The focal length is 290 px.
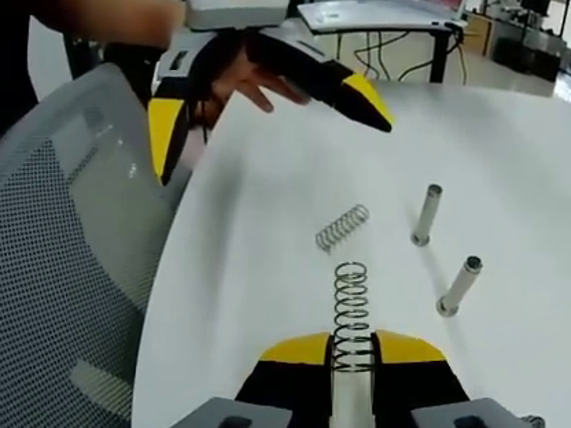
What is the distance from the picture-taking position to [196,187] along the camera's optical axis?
324mm

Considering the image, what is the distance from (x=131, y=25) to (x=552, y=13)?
6450 millimetres

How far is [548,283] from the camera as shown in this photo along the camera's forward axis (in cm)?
17.1

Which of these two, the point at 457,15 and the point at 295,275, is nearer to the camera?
the point at 295,275

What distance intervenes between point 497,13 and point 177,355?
569.3cm

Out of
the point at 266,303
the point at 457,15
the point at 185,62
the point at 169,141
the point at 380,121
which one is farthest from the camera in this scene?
the point at 457,15

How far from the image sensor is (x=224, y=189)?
12.37 inches

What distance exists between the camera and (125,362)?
7.72 inches

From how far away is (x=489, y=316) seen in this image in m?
0.169

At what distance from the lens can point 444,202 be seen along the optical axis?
26.1 cm

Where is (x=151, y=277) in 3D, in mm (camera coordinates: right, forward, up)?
(-131, 257, -60)

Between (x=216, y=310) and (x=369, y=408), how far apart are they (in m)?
0.129

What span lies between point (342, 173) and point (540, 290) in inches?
9.23

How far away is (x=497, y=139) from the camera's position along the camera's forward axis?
0.342 meters

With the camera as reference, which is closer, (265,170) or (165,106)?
(165,106)

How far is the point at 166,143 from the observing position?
0.456 ft

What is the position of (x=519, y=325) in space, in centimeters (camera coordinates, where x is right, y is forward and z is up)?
(17.1, 15.5, -8.8)

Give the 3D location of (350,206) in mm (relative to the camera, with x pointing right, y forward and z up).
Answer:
(62, 274, 7)

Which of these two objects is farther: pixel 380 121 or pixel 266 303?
pixel 266 303

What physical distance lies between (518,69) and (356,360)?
5.190 meters

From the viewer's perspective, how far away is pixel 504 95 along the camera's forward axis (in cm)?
46.9

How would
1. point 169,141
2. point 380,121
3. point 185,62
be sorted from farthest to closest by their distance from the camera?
point 380,121 → point 185,62 → point 169,141

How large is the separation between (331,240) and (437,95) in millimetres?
410
